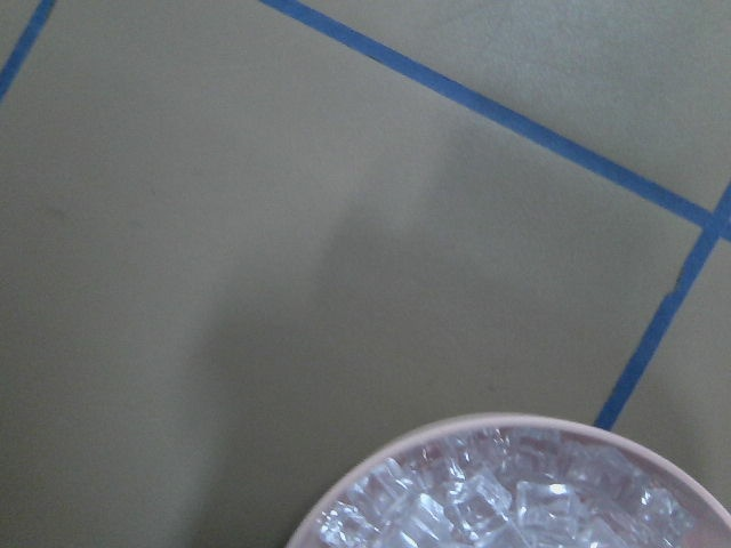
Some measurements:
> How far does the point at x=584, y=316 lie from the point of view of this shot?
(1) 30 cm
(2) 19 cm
1
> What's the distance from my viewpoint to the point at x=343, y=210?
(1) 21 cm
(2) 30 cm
2
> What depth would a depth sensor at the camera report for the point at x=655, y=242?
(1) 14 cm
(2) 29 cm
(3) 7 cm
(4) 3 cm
2
